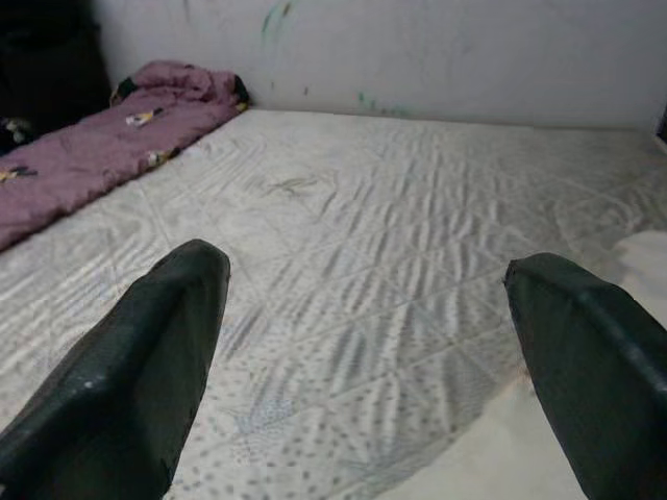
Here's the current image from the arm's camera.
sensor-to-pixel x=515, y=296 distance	0.10 m
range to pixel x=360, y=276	0.70 m
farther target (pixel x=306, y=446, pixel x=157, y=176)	Pixel x=157, y=176
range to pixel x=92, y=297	0.68 m
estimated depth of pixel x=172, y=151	1.16 m
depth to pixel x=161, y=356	0.06 m
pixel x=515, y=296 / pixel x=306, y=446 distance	0.42 m
